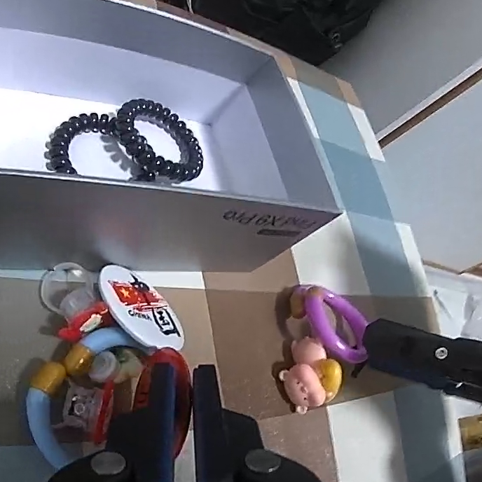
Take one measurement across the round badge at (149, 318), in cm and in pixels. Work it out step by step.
Actual size: about 4.1 cm
Endpoints: (99, 272), (181, 348)
Size in pixels = sqrt((181 - 99)^2 + (348 - 272)^2) = 112 px
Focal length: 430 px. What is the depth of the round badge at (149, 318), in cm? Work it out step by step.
Distance = focal length * actual size / size in pixels = 430 * 4.1 / 112 = 15.7 cm
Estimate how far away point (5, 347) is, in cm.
14.3
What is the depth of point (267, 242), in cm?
17.9
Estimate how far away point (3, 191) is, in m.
0.107
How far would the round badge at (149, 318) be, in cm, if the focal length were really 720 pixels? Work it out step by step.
Distance = focal length * actual size / size in pixels = 720 * 4.1 / 112 = 26.4 cm
